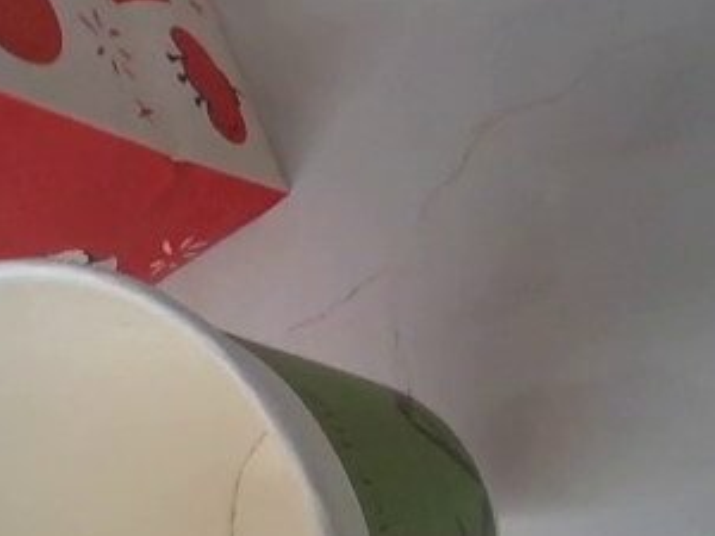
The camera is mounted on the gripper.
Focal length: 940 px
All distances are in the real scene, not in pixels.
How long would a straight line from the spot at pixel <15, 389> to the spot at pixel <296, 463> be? 65 millimeters
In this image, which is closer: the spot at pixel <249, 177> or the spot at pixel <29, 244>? The closer one is the spot at pixel <29, 244>.
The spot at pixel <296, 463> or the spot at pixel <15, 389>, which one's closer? I'd say the spot at pixel <296, 463>.
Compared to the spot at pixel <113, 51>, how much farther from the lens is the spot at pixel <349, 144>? 41 millimeters more distance.
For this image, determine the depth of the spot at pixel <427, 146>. 267 millimeters or so.
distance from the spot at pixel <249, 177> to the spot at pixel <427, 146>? I'd say 52 millimeters.
